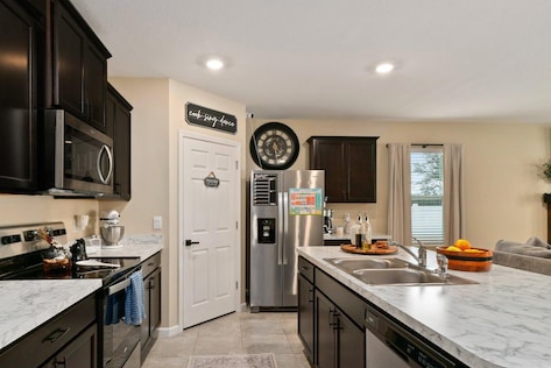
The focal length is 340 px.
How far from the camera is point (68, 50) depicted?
201 centimetres

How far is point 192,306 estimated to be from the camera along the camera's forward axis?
3505 millimetres

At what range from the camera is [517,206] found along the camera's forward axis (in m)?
5.80

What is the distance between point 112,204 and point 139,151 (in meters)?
0.60

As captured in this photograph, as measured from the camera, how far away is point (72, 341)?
137cm

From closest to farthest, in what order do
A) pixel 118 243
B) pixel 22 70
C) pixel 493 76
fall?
pixel 22 70 → pixel 118 243 → pixel 493 76

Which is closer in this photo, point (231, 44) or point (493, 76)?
point (231, 44)

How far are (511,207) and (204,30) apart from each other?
5.56m

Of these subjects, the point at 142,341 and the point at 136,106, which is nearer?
the point at 142,341

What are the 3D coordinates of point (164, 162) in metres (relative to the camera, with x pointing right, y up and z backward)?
(-1.14, 0.22, -3.42)

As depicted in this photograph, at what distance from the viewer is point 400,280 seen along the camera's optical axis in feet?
6.97

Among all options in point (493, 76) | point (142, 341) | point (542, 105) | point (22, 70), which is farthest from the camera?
point (542, 105)

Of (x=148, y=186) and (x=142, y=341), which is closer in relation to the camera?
(x=142, y=341)

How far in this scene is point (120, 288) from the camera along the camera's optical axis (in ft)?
6.21

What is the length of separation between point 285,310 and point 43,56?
3667mm

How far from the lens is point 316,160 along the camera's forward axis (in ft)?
16.3

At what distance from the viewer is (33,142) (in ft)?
5.66

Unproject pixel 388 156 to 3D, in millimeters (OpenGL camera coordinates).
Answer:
(1720, 403, -5479)

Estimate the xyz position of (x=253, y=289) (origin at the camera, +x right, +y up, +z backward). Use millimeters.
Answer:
(-291, -1341, -4210)

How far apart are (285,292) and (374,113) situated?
9.19ft

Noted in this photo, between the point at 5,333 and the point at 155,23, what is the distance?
2.22 m

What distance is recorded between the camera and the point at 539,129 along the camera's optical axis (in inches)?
234

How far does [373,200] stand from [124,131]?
11.5ft
